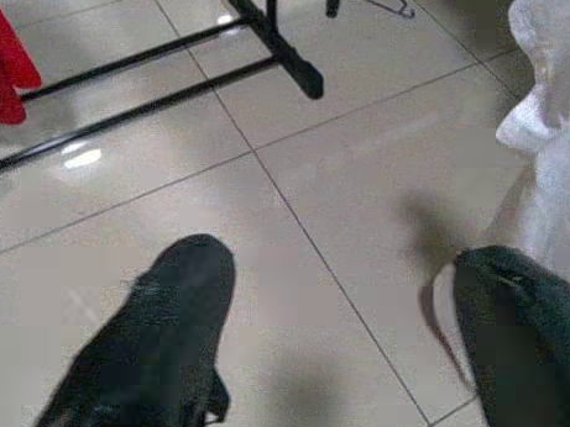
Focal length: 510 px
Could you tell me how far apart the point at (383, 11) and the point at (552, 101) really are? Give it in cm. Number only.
85.2
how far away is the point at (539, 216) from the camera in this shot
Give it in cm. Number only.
40.5
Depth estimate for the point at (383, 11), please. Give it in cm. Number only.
113.1
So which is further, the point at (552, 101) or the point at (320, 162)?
point at (320, 162)
